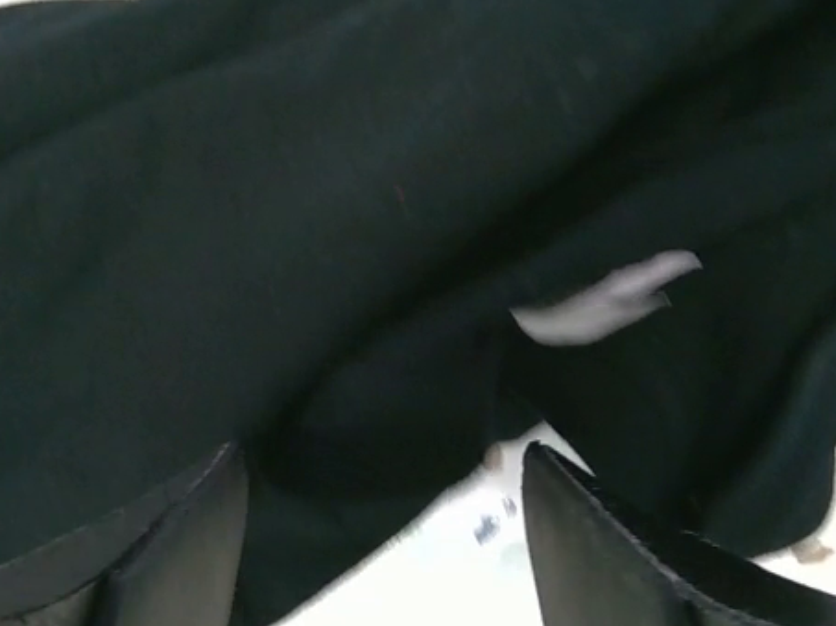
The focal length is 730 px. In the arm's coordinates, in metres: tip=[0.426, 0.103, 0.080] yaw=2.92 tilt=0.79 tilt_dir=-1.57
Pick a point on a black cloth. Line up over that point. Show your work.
Black cloth: pixel (106, 240)
Where the gripper would land: (416, 431)
Gap right in the image ≈ -0.084 m
Gap up in the image ≈ 0.050 m
Image right, in the arm's axes = (cos(yaw), sin(yaw)) = (cos(2.92), sin(2.92)) = (-0.976, 0.220)
Image up, in the arm's axes = (-sin(yaw), cos(yaw)) = (-0.220, -0.976)
Move = gap right * image right + gap up * image up = -0.084 * (-0.976, 0.220) + 0.050 * (-0.220, -0.976) = (0.071, -0.067) m
New position = tip + move = (0.426, 0.103) + (0.071, -0.067) = (0.497, 0.036) m
Distance to move = sqrt(0.071^2 + (-0.067)^2) = 0.098 m
Lined up already (within 0.02 m)? 0.098 >= 0.02, so no
